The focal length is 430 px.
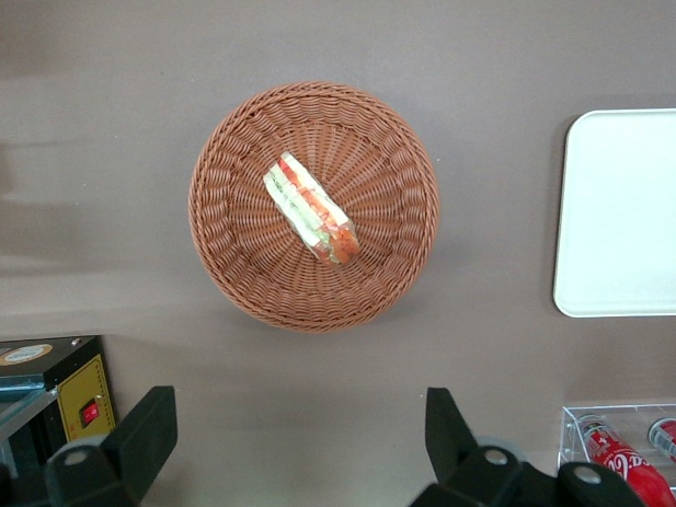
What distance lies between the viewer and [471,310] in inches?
22.67

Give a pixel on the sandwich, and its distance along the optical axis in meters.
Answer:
(310, 208), 0.445 meters

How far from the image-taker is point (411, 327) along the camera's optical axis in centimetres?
58.2

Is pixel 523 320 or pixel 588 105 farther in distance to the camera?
pixel 523 320

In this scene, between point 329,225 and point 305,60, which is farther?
point 305,60

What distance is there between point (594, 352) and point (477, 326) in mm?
169

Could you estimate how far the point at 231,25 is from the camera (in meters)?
0.508

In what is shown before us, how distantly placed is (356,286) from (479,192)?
7.80 inches

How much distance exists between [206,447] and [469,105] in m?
0.597

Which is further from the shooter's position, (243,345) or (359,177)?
(243,345)

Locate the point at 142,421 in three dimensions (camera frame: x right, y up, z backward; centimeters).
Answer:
(-5.7, -4.9, -12.2)

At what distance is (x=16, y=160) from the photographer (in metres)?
0.542

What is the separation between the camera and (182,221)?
1.822 feet

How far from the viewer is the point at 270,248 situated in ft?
1.797

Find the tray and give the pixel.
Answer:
[625, 215]

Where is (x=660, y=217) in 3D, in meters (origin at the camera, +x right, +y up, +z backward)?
(0.414, 0.046, -0.545)

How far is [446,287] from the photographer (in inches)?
22.43

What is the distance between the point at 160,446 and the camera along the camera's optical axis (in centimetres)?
13.5

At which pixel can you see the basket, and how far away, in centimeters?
[241, 279], 53.3 centimeters

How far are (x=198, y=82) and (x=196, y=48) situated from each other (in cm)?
3.9
